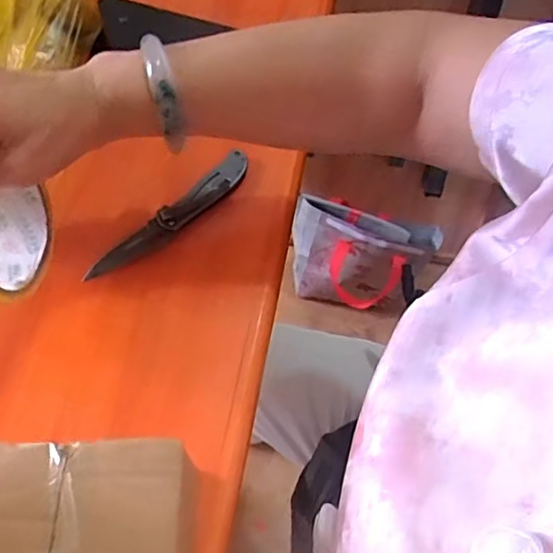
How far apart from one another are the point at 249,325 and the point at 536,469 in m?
0.207

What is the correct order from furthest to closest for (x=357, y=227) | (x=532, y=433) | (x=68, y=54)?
(x=357, y=227), (x=68, y=54), (x=532, y=433)

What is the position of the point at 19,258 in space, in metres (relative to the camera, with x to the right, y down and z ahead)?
(-0.167, -0.011, 0.371)

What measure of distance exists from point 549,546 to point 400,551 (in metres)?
0.059

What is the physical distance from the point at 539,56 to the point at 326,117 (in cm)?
12.6

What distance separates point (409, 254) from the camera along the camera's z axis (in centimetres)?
102.2

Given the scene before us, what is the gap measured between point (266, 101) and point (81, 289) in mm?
183

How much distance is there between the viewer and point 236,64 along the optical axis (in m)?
0.330

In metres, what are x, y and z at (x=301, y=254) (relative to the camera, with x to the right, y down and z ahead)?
(0.049, -0.044, 1.121)

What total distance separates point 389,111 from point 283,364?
30.2 cm

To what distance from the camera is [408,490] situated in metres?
0.263

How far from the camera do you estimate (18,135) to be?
0.307 meters

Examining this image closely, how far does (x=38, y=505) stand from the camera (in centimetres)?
26.8

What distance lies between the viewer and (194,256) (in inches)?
16.57

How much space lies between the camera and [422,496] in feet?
0.849

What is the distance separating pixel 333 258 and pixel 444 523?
841 mm

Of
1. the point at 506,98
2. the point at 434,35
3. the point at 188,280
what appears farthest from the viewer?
the point at 188,280

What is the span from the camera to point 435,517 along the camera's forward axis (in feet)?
0.820

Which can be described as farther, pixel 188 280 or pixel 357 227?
pixel 357 227

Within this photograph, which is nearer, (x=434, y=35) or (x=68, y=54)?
(x=434, y=35)

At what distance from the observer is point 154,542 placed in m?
0.260

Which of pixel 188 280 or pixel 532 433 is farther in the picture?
pixel 188 280

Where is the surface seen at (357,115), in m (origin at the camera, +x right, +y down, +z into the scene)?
(0.049, -0.098, 0.348)
